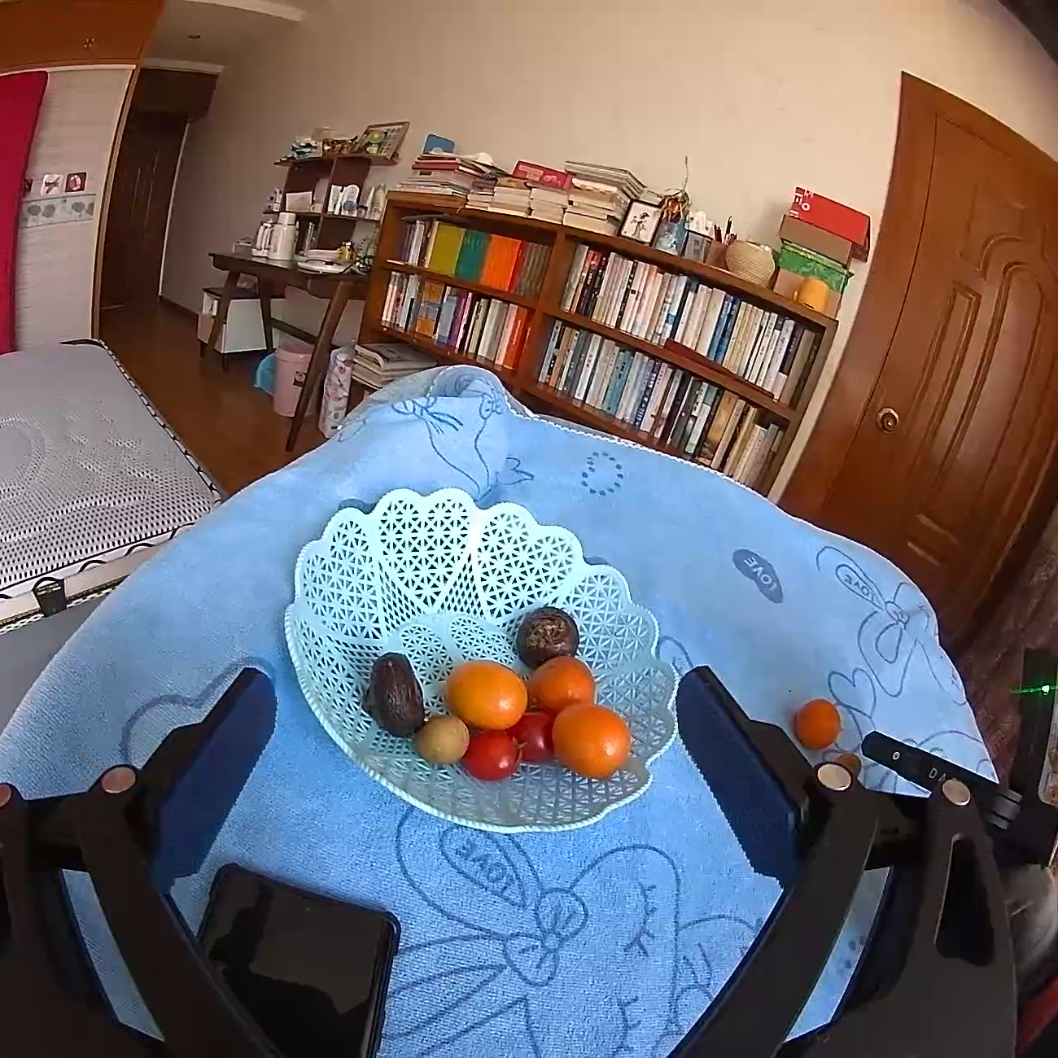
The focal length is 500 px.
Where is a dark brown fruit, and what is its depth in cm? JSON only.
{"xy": [547, 633], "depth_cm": 29.9}
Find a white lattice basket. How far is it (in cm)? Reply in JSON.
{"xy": [434, 578], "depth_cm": 32.1}
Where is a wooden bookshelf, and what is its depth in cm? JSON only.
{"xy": [402, 207], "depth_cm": 165.3}
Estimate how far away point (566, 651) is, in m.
0.295
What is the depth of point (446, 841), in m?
0.202
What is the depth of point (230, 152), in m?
2.817
